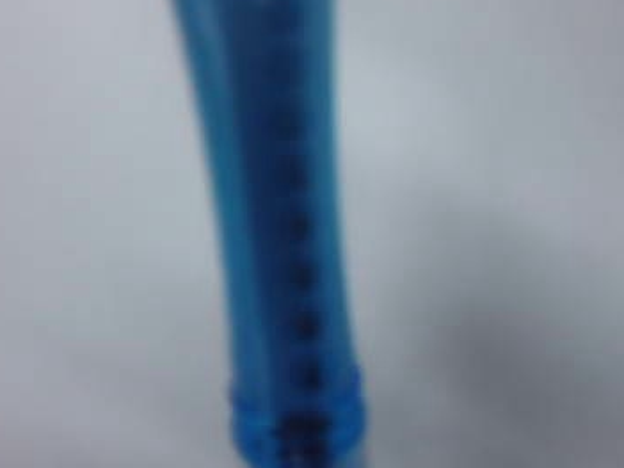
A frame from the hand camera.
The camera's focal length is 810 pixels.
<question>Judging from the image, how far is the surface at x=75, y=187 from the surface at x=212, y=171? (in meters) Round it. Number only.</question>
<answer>0.02</answer>
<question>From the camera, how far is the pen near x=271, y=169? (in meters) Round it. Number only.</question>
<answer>0.11</answer>
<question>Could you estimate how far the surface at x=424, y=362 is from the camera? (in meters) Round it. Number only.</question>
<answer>0.11</answer>
